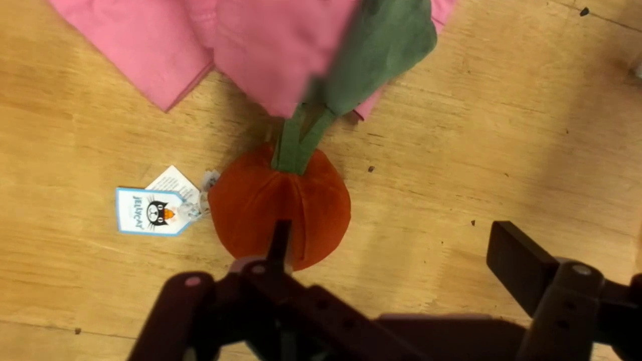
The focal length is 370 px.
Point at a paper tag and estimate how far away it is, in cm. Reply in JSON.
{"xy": [148, 216], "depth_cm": 25.3}
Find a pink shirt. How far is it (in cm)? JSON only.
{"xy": [163, 38], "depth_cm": 21.4}
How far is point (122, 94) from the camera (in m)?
0.23
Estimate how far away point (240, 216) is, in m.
0.20
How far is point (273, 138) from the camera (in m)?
0.25
